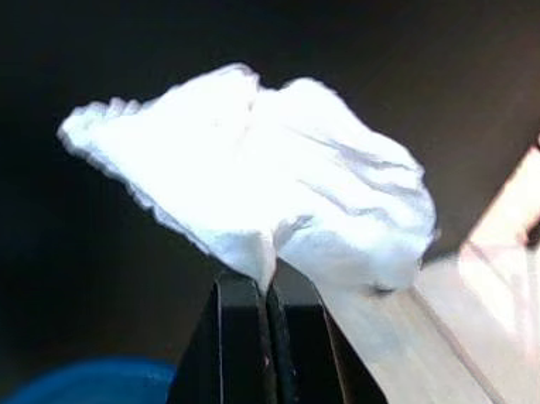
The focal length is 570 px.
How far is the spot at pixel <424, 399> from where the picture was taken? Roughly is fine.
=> 34 in.
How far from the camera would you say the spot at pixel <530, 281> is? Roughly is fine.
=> 41 in.
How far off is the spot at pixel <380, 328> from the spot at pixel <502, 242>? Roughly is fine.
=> 13 in.
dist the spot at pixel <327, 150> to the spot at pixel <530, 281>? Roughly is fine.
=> 40 in.
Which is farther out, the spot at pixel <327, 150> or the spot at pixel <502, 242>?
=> The spot at pixel <502, 242>.
